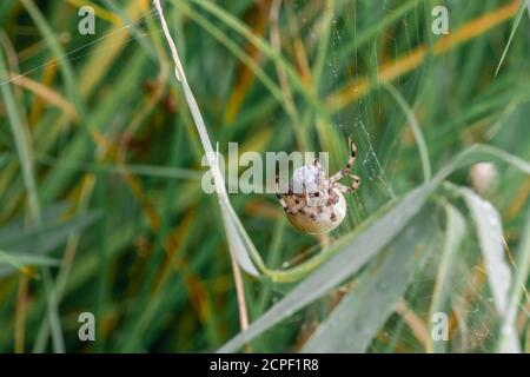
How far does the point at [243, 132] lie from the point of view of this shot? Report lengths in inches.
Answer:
16.2 in.
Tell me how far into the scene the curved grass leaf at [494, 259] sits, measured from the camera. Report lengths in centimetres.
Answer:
24.5 cm.
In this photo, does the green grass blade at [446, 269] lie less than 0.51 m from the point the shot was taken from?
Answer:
Yep.
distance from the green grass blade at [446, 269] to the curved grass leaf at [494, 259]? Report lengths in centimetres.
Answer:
4.3 cm.
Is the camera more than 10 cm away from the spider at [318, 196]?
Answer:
Yep.
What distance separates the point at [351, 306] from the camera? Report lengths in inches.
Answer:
11.1 in.
